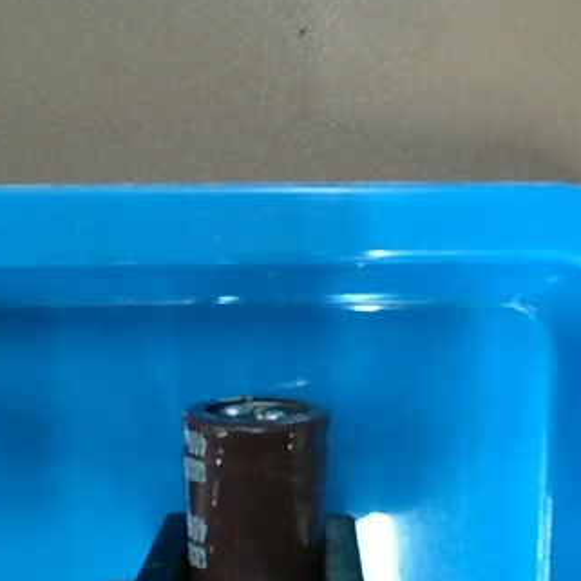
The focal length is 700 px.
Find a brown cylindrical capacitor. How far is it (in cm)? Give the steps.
Pixel: (256, 561)
Edge pixels: (190, 568), (321, 568)
Apparent span = 321 - 190 = 131 px
Actual span ≈ 2.5 cm
Depth = focal length * actual span / apparent span = 700 * 2.5 / 131 = 13.4 cm
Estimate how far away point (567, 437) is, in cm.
15.8
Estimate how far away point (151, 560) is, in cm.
14.0
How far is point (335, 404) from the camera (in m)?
0.160
